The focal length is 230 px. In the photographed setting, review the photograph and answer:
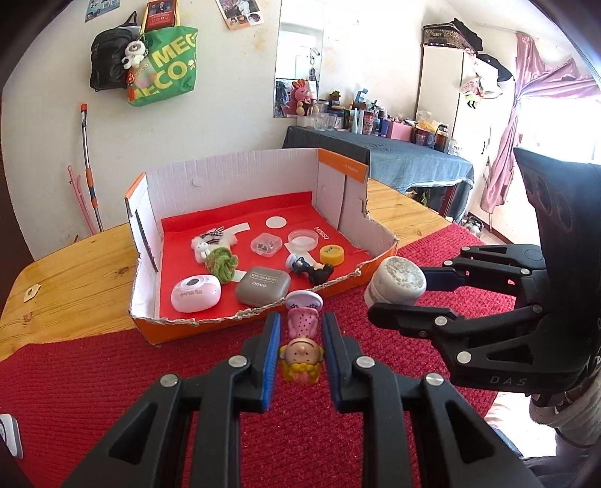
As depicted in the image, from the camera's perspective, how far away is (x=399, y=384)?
0.071 m

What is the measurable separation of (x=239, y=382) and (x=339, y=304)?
0.174 m

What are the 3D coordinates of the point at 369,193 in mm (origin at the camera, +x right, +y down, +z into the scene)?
(158, -156, 505)

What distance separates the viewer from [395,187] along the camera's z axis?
0.951 meters

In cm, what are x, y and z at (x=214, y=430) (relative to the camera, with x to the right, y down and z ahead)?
(-2.4, 4.6, 4.7)

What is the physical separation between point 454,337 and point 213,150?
1311 mm

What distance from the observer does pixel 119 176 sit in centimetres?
87.1

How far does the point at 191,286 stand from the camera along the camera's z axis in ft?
0.651

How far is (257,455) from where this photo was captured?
117mm

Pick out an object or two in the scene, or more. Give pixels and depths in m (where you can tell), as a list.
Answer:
- red mat (113, 394)
- doll figurine (302, 347): 0.104 m

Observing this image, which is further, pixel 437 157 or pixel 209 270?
pixel 437 157

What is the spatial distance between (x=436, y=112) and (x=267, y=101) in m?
1.361

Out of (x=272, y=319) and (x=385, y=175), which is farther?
(x=385, y=175)

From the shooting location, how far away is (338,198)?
1.093 feet

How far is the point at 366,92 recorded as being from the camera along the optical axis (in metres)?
1.185

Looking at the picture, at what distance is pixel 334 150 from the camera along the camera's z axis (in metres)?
0.925

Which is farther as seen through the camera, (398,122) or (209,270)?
(398,122)

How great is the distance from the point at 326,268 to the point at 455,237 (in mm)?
304
